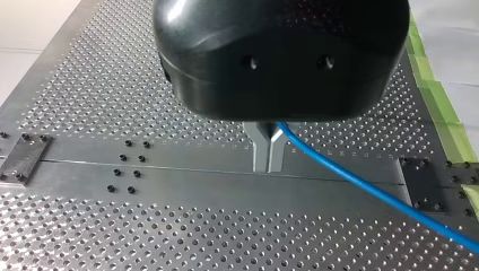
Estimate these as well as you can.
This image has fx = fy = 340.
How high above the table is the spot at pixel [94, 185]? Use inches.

0.0 inches.

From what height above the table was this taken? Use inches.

17.2 inches.

